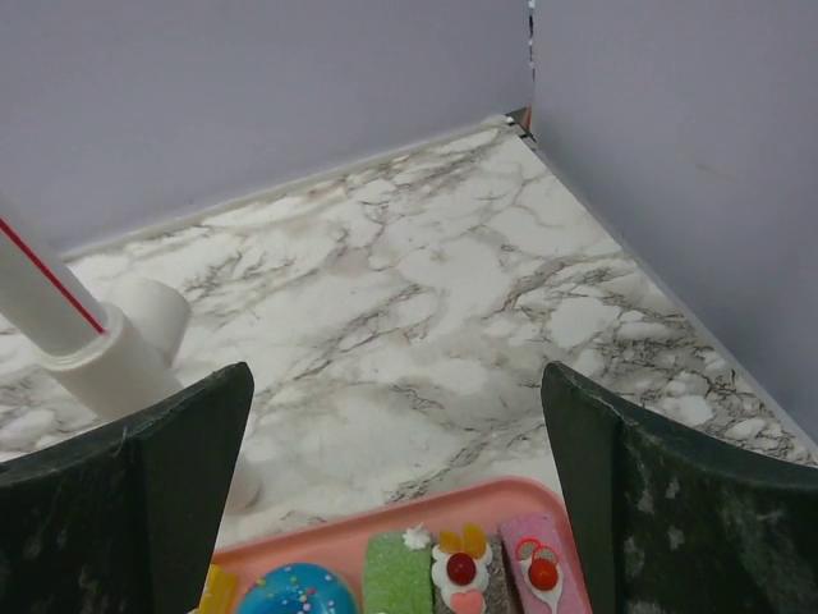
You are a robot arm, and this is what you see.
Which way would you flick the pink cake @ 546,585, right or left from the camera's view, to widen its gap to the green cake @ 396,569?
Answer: right
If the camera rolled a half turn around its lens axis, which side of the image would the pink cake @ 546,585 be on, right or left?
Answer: left
